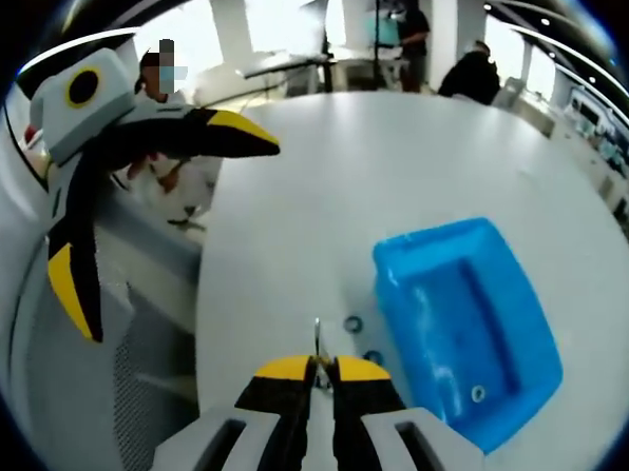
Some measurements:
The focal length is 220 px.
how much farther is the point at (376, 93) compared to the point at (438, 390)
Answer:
50.0 cm
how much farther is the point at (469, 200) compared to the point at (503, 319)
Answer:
11.6 cm
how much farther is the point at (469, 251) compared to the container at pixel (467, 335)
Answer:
3.7 cm
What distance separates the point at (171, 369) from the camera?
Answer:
15.6 cm
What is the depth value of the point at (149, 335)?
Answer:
15.7 cm
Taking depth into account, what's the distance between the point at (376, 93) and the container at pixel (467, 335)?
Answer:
70.5 cm
